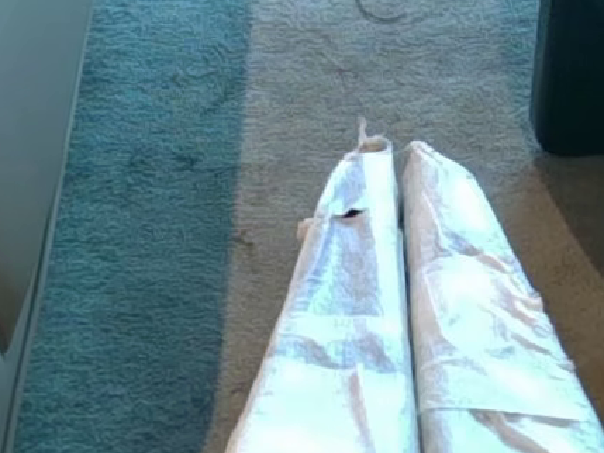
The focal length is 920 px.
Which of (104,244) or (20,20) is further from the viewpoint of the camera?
(104,244)

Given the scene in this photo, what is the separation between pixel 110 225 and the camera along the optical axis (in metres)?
0.879

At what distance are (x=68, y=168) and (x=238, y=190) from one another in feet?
0.569

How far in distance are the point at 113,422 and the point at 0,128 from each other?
32.9 cm

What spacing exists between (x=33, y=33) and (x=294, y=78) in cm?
41.0

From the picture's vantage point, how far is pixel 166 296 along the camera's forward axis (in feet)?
2.752

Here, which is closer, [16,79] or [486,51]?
[16,79]

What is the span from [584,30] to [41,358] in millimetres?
538

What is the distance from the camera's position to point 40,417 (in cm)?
77.7

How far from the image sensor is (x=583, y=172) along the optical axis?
907 millimetres

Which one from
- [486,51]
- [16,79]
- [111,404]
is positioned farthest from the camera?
[486,51]

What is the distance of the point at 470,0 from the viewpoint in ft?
3.351

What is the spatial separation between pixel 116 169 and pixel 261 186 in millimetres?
147

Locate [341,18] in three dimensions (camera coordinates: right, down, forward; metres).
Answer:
(0.042, -0.229, 1.010)

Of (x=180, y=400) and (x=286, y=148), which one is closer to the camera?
(x=180, y=400)

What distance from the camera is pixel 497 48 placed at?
98.6 centimetres

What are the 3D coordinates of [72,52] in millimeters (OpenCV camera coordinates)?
(-174, -131, 688)

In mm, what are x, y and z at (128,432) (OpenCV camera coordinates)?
(-148, 175, 773)

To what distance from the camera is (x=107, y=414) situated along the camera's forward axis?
782mm

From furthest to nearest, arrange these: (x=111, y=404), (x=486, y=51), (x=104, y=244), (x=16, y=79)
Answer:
(x=486, y=51) → (x=104, y=244) → (x=111, y=404) → (x=16, y=79)

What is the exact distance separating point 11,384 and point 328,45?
21.17 inches

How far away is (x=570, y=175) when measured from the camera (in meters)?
0.905

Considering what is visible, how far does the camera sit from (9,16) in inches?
21.72
